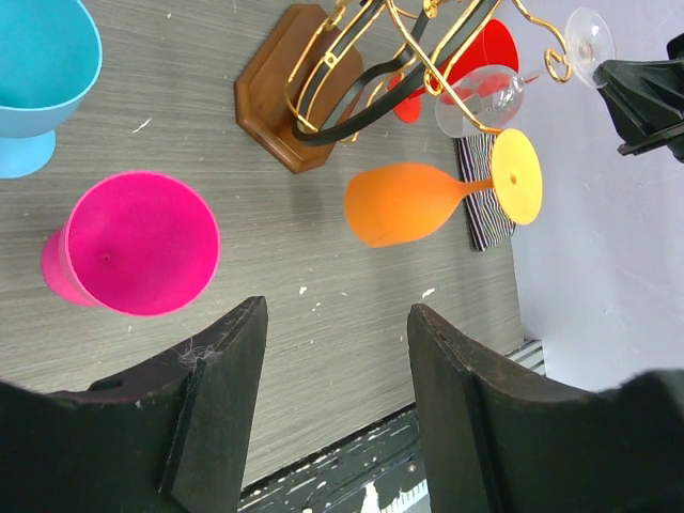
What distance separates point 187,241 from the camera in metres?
0.284

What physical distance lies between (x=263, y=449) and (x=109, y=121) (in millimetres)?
361

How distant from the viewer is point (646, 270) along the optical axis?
72.0cm

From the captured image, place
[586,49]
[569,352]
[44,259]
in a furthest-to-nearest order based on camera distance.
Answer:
1. [569,352]
2. [586,49]
3. [44,259]

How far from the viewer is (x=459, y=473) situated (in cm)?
8.4

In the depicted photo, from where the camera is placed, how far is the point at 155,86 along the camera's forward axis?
0.405 meters

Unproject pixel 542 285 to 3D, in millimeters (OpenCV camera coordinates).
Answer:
(411, 56, 856)

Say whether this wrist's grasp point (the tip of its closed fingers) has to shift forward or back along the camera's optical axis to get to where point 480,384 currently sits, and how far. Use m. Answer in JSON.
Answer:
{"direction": "back", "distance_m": 0.075}

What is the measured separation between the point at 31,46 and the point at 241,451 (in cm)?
28.4

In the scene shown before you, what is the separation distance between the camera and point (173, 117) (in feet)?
1.360

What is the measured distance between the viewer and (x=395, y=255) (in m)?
0.609

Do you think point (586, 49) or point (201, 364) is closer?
point (201, 364)

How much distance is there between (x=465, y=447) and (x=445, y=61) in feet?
0.963

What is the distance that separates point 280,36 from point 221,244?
25.7 centimetres

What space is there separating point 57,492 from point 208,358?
0.145ft

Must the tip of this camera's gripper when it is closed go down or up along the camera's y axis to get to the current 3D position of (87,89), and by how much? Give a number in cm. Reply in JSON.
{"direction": "up", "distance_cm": 10.7}

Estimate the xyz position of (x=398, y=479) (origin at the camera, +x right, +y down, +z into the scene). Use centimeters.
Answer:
(7.6, 30.4, 57.2)

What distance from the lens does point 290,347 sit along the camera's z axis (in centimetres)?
48.1

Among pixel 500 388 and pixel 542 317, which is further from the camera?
pixel 542 317

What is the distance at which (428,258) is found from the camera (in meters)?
0.657

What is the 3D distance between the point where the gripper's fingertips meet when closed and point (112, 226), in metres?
0.240

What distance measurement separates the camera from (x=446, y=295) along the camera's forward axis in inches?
26.69

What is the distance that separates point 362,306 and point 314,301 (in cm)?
8.0

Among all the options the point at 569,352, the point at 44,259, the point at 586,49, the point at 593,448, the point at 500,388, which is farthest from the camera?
the point at 569,352

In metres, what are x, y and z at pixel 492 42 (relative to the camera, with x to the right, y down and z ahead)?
(0.195, -0.282, 0.540)

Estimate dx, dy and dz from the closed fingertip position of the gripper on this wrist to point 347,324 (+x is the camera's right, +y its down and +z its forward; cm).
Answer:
(0.9, 6.8, 39.0)

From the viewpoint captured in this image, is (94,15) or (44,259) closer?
(44,259)
